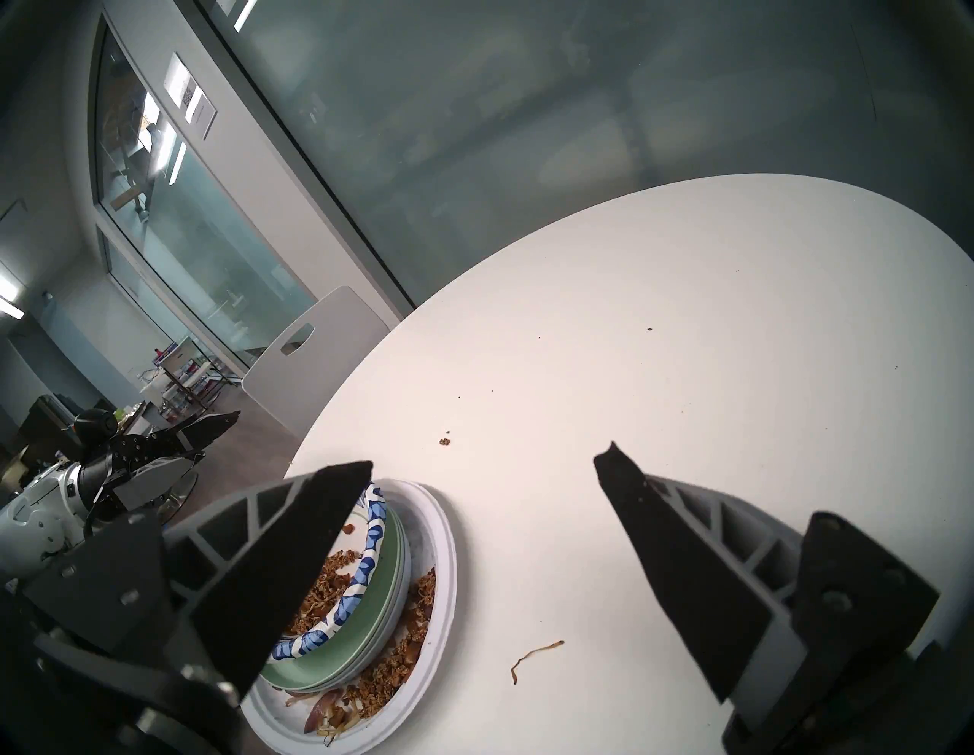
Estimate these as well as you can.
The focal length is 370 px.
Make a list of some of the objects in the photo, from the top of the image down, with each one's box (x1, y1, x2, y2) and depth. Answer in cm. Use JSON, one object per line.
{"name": "white plastic chair", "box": [242, 286, 389, 438], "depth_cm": 104.0}
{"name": "green bowl", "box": [261, 508, 403, 691], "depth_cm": 24.2}
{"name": "brown food crumbs", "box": [285, 550, 360, 636], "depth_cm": 31.4}

